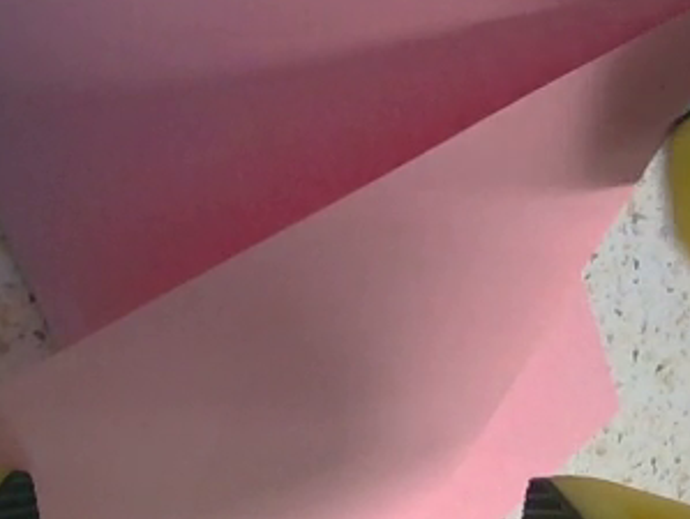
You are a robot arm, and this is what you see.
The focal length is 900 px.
<question>Between the sheet located at (291, 49) and point (610, 492), how far is it, in cm? A rough figure will do.</question>
<answer>6cm.</answer>
<question>Looking at this photo, what's the depth of the sheet located at (291, 49), in cm? A rough figure will do.</question>
<answer>11cm.</answer>
<question>Depth estimate for point (225, 181), please. Use cm. A rough figure will do.</question>
<answer>11cm.</answer>
<question>How far from the camera would you say point (77, 176) is, in cm? A rough figure will do.</question>
<answer>11cm.</answer>
<question>Estimate how far point (84, 497) lies from point (77, 176) in the physical scene. Use cm. A rough figure will do.</question>
<answer>4cm.</answer>
<question>I want to know how far point (633, 427) is from point (15, 134). Use cm. A rough figure will do.</question>
<answer>14cm.</answer>
